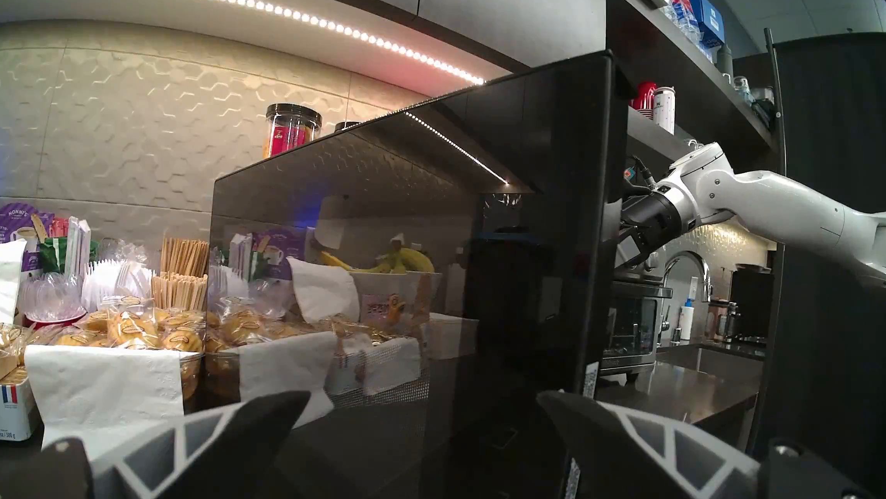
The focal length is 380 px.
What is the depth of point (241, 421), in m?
0.09
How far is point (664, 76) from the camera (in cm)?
114.5
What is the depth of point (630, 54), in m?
1.06
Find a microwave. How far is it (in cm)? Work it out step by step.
Position in the image: (634, 307)
Endpoints: (629, 375), (643, 280)
Size in pixels = √((643 − 629)² + (375 − 280)²) = 96 px
Actual size ≈ 22.0 cm
Distance = focal length × actual size ÷ size in pixels = 380 × 22.0 ÷ 96 = 87.1 cm
